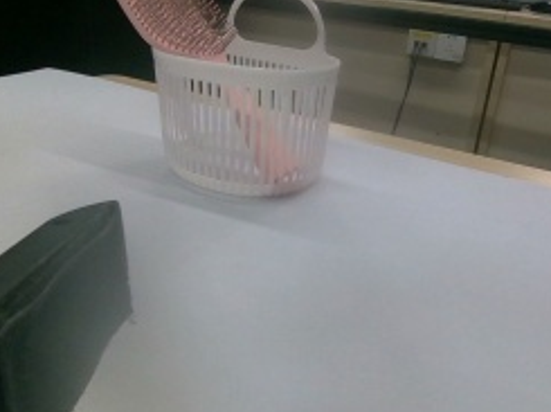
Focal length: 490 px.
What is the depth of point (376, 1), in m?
1.418
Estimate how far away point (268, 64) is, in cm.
39.0
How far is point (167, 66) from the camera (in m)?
0.331
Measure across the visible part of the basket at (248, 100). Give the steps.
Actual size ≈ 12.5 cm
Edge pixels: (161, 101), (335, 82)
Size in the image = √((335 - 161)² + (101 - 82)²) = 175 px
